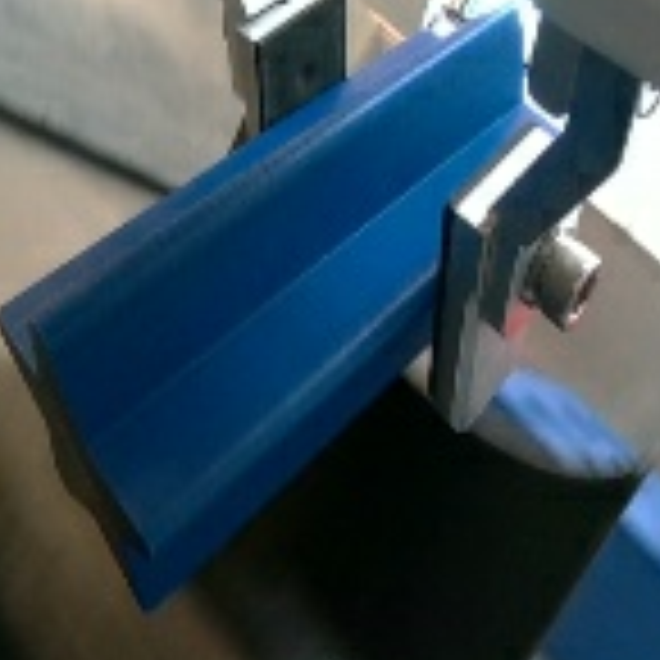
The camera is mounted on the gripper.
**Question:** Point x=179, y=211 or point x=384, y=539, farther from camera? Answer in a sentence.
**Answer:** The more distant is point x=384, y=539.

**Question:** Looking at this photo, what's the depth of point x=134, y=657? Answer in a sentence.
**Answer:** Its depth is about 4.8 in.

**Question:** How far does the camera sit from point x=598, y=129? Tell me briefly.
**Answer:** Roughly 3.9 in.

**Question:** Judging from the image, how far is point x=384, y=539 from point x=161, y=79? Answer in a sentence.
**Answer:** I get 11.6 in.

**Question:** From this vantage point, how far off is point x=612, y=398? Tell me briefly.
**Answer:** Estimated at 21.4 in.

**Question:** How far off is point x=598, y=129 from point x=11, y=648? Tell me briefly.
**Answer:** 4.2 in

